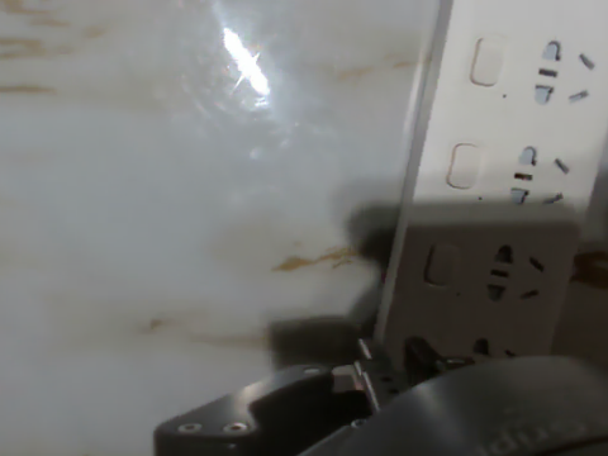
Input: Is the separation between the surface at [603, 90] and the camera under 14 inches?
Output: Yes.
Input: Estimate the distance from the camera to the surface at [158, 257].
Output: 10.8 inches.
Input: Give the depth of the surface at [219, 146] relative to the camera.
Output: 10.5 inches.
